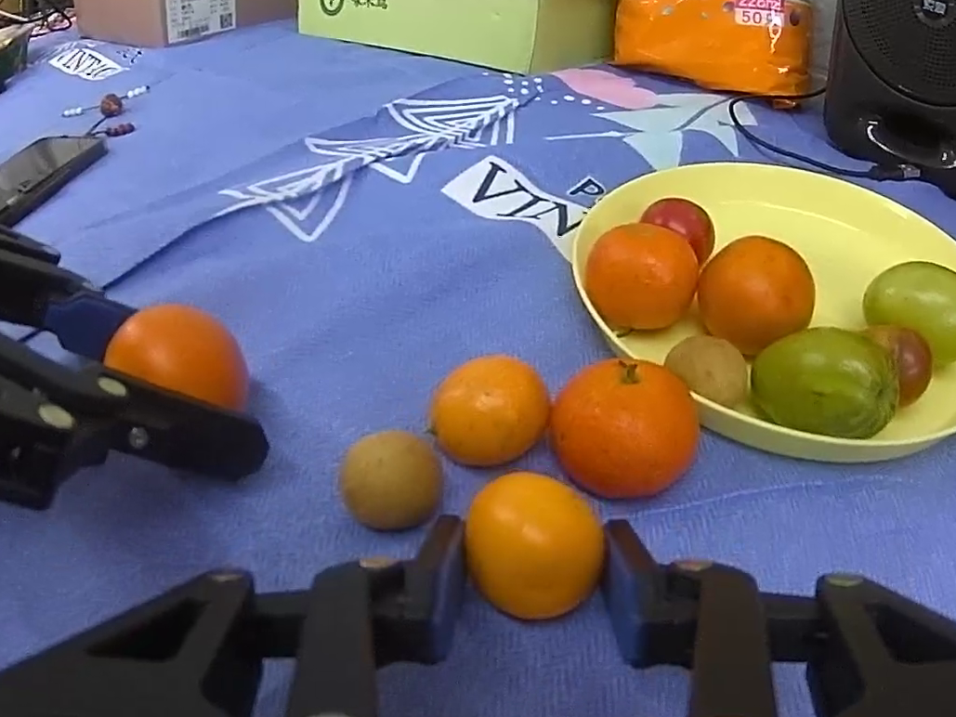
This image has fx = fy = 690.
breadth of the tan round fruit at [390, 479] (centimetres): 2.7
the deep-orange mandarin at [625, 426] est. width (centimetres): 4.1
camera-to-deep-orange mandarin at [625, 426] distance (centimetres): 17.5
